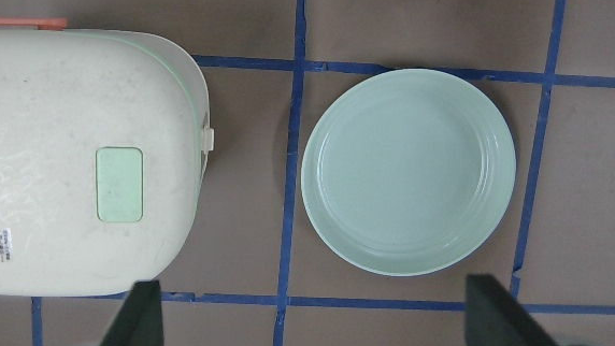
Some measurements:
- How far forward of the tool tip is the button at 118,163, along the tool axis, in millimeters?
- 125 mm.
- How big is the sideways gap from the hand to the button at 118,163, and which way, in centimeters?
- Left: 10.1 cm.
